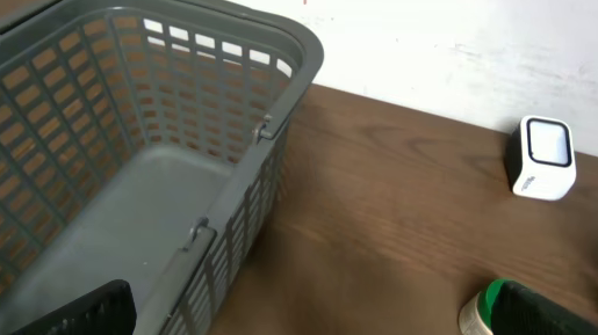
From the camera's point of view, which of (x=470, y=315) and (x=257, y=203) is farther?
(x=470, y=315)

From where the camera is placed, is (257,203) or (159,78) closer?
(257,203)

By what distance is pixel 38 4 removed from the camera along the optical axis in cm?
39.4

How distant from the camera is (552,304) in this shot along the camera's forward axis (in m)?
0.076

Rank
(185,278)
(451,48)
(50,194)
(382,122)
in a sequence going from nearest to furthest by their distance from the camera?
(185,278)
(50,194)
(451,48)
(382,122)

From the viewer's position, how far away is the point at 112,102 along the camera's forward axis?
51.9 cm

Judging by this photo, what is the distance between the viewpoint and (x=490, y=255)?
0.553 m

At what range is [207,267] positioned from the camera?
0.289m

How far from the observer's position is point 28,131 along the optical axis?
1.356 feet

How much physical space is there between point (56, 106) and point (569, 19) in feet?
2.353

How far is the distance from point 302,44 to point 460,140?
447mm

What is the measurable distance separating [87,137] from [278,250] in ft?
0.973

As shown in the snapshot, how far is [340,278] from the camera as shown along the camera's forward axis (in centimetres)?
51.9

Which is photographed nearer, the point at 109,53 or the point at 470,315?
the point at 470,315

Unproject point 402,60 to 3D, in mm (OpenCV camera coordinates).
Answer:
(191, -197, 690)

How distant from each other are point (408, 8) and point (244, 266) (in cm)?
48.7

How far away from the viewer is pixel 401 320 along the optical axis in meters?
0.487

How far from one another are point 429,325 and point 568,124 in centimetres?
47.5

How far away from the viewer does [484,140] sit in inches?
27.84

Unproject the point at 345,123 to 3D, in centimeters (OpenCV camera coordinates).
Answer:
(8.9, -8.4, 71.5)

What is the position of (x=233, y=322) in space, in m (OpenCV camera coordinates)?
(-0.081, 0.195, 0.474)

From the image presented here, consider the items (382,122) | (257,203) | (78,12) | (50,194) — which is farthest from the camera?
(382,122)

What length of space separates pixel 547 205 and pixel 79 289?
71.1 cm
